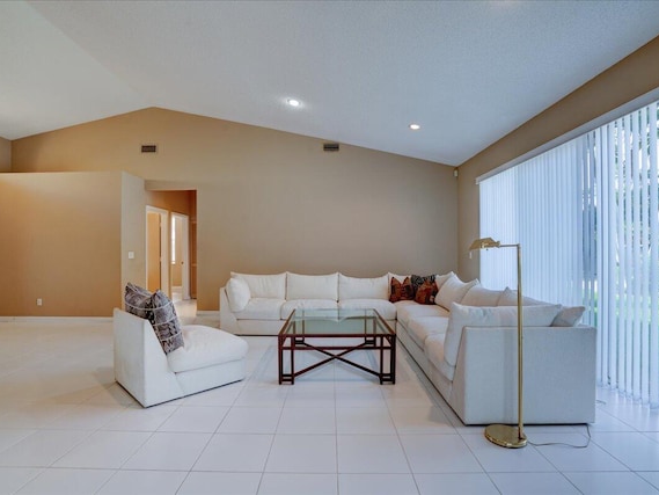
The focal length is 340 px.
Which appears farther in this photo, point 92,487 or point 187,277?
point 187,277

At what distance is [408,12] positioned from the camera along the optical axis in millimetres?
2484

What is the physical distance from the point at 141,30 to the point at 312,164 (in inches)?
127

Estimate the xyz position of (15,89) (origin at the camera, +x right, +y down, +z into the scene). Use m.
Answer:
(-4.54, -2.28, 4.94)

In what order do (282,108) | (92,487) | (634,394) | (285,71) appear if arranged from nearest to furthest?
1. (92,487)
2. (634,394)
3. (285,71)
4. (282,108)

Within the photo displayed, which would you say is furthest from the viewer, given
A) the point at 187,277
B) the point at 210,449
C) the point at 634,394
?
the point at 187,277

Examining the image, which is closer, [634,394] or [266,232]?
[634,394]

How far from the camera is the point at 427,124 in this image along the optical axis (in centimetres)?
452

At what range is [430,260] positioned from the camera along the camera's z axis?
6226 millimetres

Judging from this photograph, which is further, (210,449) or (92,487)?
(210,449)

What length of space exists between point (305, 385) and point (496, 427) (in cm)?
161

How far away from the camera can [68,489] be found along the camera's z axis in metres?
1.79

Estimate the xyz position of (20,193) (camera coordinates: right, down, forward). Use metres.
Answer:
(-5.23, -0.92, 5.78)

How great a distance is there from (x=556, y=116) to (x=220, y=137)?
5207 millimetres

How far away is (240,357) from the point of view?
10.6 ft

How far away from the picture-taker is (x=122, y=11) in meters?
3.23

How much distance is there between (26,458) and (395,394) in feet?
8.45

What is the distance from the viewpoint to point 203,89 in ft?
16.0

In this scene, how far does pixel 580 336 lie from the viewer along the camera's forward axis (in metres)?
2.39

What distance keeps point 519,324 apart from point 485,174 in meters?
3.32

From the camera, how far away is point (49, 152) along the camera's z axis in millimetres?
6357

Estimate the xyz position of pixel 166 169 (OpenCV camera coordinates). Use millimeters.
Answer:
(-3029, -1443, 6319)

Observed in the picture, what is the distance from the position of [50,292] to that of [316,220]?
468 centimetres
